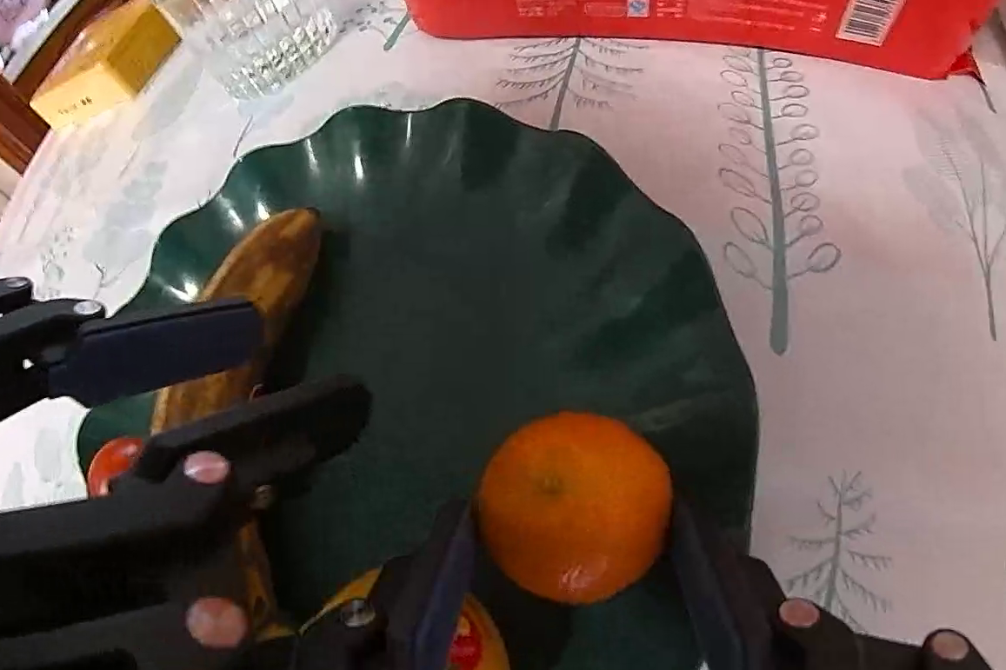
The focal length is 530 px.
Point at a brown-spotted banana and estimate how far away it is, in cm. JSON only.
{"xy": [273, 254], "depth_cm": 15.0}
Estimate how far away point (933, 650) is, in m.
0.061
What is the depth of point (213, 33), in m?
0.183
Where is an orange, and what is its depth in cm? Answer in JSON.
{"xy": [573, 507], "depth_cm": 10.8}
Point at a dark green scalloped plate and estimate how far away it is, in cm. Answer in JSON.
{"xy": [485, 262], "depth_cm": 16.5}
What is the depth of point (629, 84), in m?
0.197
